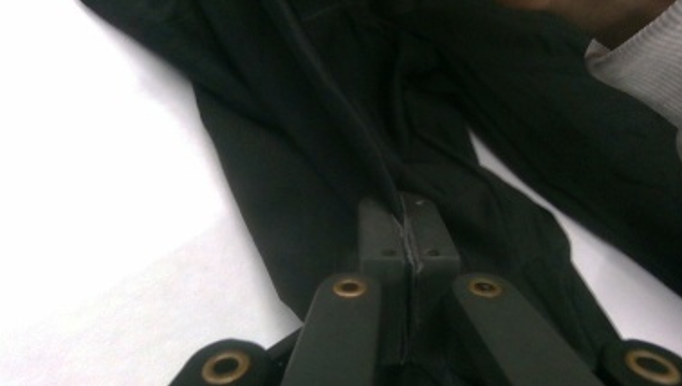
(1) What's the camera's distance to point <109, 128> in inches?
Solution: 5.4 inches
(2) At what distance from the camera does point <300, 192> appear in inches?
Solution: 5.3 inches
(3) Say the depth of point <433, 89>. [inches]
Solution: 7.9 inches
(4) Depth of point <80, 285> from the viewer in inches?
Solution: 4.4 inches
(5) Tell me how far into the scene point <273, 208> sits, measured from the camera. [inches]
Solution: 5.0 inches
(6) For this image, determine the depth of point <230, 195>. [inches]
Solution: 5.2 inches
